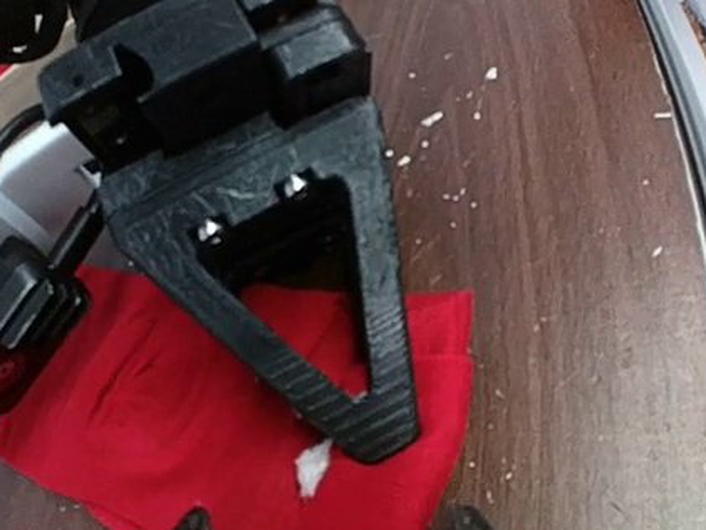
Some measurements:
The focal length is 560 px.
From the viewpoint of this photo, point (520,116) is 19.2 cm away.
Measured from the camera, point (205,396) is 15.5 cm away.
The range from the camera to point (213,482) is 13.9 cm.
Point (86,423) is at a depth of 15.9 cm.
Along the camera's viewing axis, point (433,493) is 11.9 cm out.
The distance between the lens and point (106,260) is 21.0 cm.
